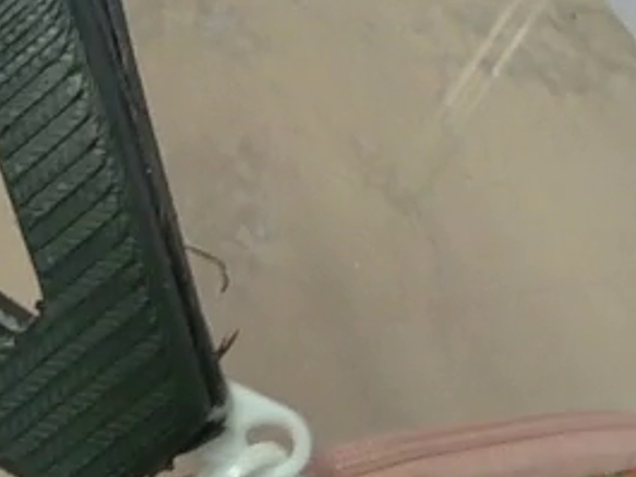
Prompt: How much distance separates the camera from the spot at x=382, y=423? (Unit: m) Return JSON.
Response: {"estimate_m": 0.450}

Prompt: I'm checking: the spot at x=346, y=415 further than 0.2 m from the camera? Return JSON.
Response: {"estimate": true}

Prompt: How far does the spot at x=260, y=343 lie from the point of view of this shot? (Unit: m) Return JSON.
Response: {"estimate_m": 0.450}

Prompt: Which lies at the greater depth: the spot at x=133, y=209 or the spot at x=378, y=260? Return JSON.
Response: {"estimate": "spot at x=378, y=260"}

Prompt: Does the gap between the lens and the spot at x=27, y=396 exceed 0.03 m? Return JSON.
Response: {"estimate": true}

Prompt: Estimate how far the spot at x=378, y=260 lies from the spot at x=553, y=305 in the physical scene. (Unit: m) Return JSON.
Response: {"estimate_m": 0.105}

